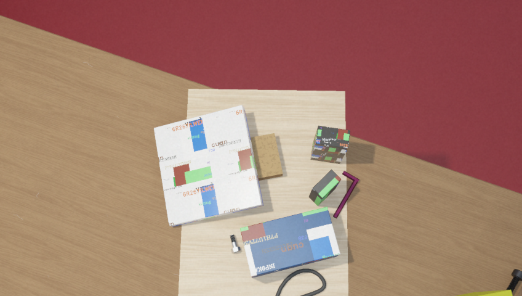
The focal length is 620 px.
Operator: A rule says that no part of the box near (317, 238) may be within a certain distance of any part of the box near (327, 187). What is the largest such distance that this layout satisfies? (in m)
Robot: 0.01
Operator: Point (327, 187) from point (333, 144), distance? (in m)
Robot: 0.06
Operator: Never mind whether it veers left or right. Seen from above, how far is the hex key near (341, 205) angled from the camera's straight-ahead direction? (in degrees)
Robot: 32
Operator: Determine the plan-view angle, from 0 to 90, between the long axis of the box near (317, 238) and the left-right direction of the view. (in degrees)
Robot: 14
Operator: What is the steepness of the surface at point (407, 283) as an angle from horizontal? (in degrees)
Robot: 0
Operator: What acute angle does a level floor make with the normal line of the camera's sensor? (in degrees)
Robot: 76
